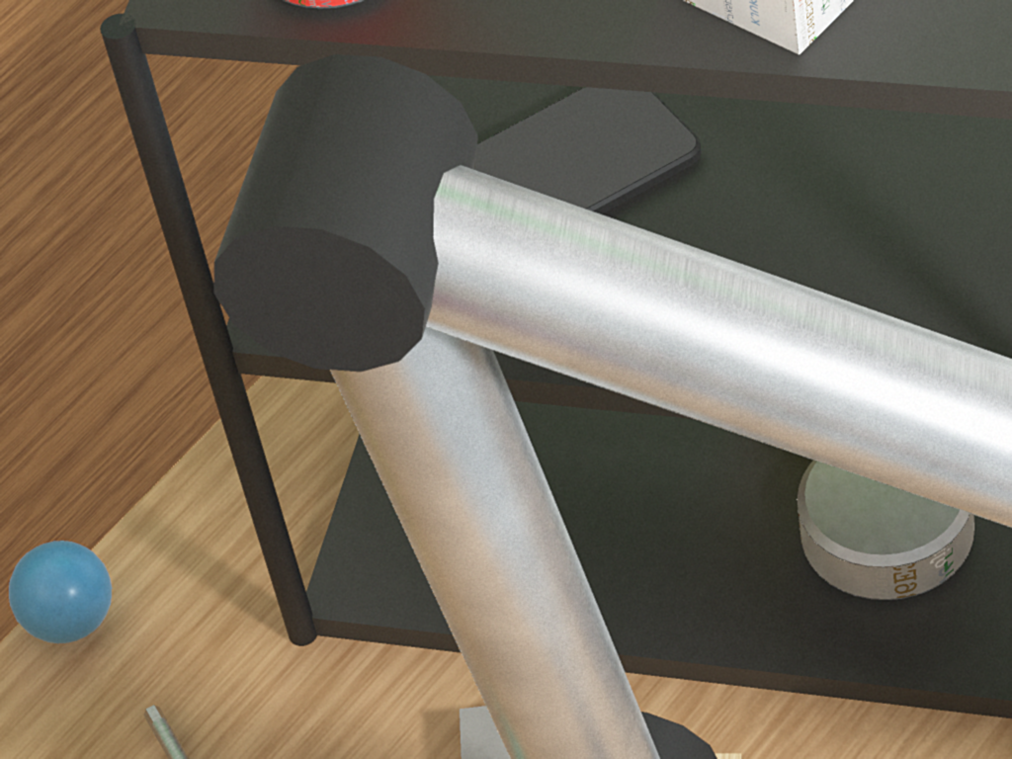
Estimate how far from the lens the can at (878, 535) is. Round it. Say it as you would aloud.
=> one hundred sixty-four centimetres
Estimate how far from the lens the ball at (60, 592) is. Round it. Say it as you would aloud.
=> one hundred sixty-nine centimetres
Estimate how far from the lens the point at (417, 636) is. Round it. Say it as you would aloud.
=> one hundred sixty-nine centimetres
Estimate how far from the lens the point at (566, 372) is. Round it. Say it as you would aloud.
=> one hundred sixteen centimetres
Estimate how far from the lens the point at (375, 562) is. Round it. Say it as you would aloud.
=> one hundred seventy-two centimetres
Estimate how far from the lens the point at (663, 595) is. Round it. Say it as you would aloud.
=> one hundred sixty-eight centimetres
